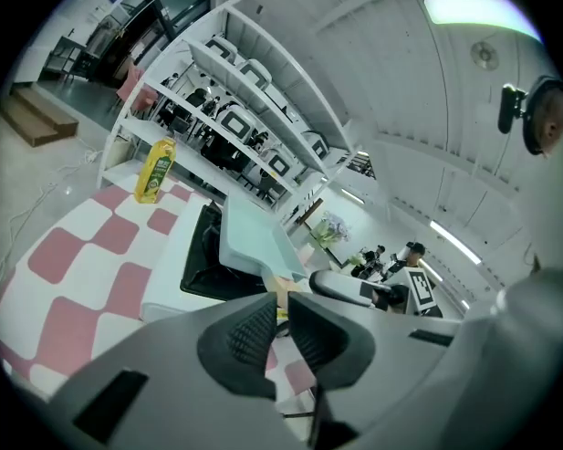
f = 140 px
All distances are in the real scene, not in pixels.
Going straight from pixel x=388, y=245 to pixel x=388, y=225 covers 2.3 feet.
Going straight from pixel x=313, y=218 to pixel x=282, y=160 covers 14.0 feet.
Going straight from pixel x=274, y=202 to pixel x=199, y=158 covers 3.7 feet.
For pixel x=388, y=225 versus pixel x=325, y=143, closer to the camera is pixel x=325, y=143.
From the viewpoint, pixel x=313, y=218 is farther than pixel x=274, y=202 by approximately 11.0 feet.
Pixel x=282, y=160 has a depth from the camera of 4.4 feet.
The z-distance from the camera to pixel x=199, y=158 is 4.1 feet.
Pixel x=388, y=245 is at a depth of 12.1 feet.
